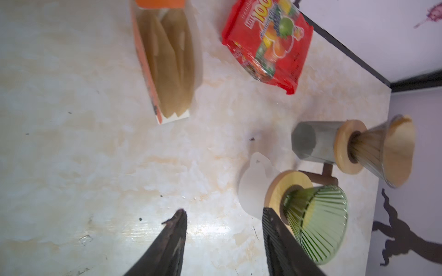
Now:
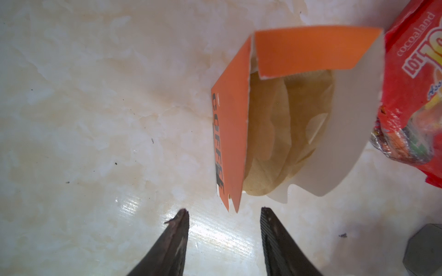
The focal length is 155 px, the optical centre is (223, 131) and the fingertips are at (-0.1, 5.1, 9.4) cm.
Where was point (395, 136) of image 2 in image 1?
[254, 63]
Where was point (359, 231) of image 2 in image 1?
[261, 134]
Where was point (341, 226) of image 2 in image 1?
[249, 133]
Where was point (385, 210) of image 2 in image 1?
[273, 118]
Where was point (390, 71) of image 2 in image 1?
[239, 26]
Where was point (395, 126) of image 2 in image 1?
[251, 57]
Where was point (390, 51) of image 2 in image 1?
[237, 15]
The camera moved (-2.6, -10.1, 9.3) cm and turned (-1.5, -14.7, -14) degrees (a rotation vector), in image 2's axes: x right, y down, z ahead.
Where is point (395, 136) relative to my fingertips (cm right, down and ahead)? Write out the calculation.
Same point in image 1: (254, 63)
Lens distortion: small
Without the rotation = (254, 63) rotated by (1.5, 14.7, 14) degrees = (318, 66)
Parallax in x = 318 - 395 = -77 px
Pixels from centre = 318 - 223 = 95 px
Depth = (focal length * move right - pixels from centre * move ahead) / parallax = (155 * (-2.6) - 95 * 9.3) / (-77) = (-403 - 883.5) / (-77) = -1286.5 / (-77) = 16.7 cm
Right of the camera ≈ 18.7 cm
Down from the camera ≈ 0.5 cm
Offset = (right, down, depth) - fingertips = (18.7, 0.5, 16.7) - (-0.1, 5.1, 9.4) = (18.8, -4.6, 7.3) cm
Between the fingers? no
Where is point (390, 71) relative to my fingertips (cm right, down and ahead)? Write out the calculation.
Same point in image 1: (239, 26)
Lens distortion: small
Without the rotation = (239, 26) rotated by (1.5, 14.7, 14) degrees = (311, 23)
Parallax in x = 311 - 390 = -79 px
Pixels from centre = 311 - 223 = 88 px
Depth = (focal length * move right - pixels from centre * move ahead) / parallax = (155 * (-2.6) - 88 * 9.3) / (-79) = (-403 - 818.4) / (-79) = -1221.4 / (-79) = 15.5 cm
Right of the camera ≈ 16.8 cm
Down from the camera ≈ -5.6 cm
Offset = (right, down, depth) - fingertips = (16.8, -5.6, 15.5) - (-0.1, 5.1, 9.4) = (16.9, -10.7, 6.1) cm
Between the fingers? no
